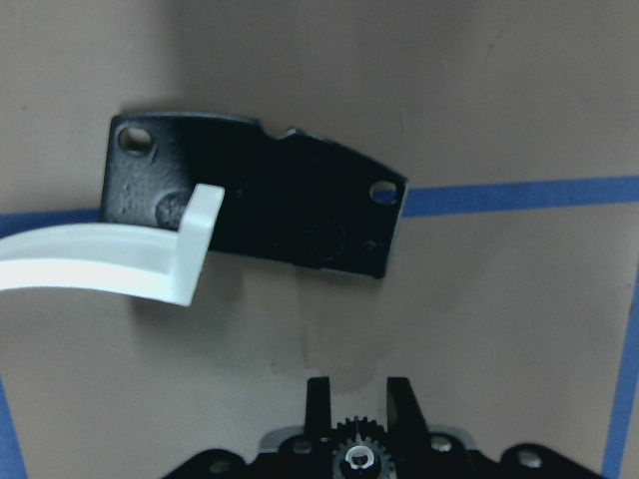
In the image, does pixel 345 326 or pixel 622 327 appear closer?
pixel 345 326

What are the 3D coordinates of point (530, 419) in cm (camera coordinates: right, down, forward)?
(8.7, 7.6, 19.4)

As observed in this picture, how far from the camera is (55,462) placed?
0.16 metres

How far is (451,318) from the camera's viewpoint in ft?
0.57

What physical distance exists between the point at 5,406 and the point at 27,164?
8.4 centimetres

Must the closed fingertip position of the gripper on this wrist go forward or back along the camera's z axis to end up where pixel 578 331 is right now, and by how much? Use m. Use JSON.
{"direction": "forward", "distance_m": 0.024}

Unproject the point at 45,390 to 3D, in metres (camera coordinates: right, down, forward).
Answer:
(-0.094, 0.051, 0.155)

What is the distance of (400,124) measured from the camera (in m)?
0.15

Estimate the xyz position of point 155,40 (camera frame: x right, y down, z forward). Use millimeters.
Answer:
(-48, -56, 130)

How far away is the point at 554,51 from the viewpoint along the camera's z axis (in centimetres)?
15.0

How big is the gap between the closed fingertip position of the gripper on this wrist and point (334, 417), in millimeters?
22

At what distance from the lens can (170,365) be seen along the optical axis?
0.16 m

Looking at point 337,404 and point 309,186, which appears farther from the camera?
point 337,404

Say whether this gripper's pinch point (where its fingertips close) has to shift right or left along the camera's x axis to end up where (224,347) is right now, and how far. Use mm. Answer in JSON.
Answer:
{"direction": "left", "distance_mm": 47}

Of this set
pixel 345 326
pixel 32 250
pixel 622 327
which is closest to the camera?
pixel 32 250

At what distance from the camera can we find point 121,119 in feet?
0.43

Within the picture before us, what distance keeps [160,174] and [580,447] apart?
8.19 inches

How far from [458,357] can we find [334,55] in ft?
0.39

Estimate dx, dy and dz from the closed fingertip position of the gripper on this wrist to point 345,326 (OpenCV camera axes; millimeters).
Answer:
(-4, -27, 7)

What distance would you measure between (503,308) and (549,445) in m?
0.07

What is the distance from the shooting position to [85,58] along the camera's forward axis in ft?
0.42

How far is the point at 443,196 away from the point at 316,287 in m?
0.05

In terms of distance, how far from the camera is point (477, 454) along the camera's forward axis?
12.0 cm

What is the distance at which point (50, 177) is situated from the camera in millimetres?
136

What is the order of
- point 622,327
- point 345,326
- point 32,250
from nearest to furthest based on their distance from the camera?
point 32,250, point 345,326, point 622,327

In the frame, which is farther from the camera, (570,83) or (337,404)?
(337,404)

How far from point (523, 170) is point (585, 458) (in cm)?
13.9
